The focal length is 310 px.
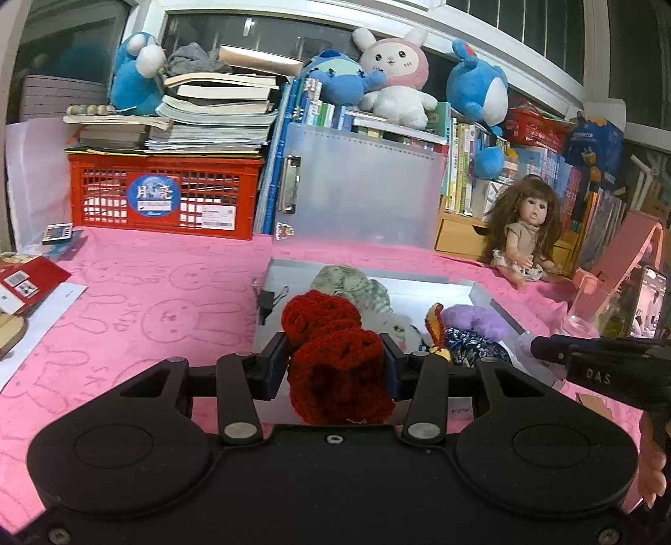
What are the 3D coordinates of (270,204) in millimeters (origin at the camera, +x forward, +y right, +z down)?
(549, -114, -108)

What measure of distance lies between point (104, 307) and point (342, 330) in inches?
11.27

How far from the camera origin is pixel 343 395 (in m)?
0.12

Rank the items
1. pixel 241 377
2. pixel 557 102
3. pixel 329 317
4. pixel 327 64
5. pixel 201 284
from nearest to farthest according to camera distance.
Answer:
pixel 241 377 → pixel 329 317 → pixel 201 284 → pixel 327 64 → pixel 557 102

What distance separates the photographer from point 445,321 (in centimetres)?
32.8

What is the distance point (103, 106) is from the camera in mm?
380

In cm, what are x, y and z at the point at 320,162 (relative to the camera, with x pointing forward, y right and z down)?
(52.6, -2.5, -17.7)

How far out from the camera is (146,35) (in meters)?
0.40

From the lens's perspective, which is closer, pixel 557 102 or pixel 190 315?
pixel 190 315

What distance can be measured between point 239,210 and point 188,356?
32.9 centimetres

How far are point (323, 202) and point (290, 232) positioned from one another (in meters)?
0.08

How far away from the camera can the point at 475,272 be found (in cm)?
58.1

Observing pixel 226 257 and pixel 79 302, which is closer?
pixel 79 302

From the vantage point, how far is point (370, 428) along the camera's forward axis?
0.06 m

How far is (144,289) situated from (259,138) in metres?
0.30

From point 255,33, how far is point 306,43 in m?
0.14

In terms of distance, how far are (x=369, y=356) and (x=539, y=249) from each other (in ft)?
2.16

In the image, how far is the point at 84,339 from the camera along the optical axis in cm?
21.7

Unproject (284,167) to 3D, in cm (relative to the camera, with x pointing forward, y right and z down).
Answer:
(50.3, -8.3, -16.3)

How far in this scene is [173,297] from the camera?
322 millimetres

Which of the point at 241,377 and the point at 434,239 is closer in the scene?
the point at 241,377

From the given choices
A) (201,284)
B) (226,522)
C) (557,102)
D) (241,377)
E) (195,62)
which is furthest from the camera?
(557,102)

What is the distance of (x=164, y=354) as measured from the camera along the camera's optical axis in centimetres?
23.7
